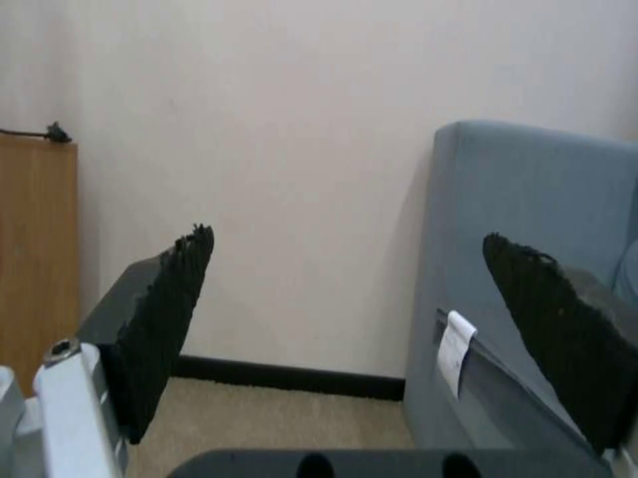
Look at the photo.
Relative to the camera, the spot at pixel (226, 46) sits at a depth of 79 cm.
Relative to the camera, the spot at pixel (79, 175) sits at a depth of 79 cm.
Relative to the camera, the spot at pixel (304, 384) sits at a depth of 88 cm.
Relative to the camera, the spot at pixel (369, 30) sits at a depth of 80 cm.
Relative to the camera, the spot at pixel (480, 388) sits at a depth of 46 cm.
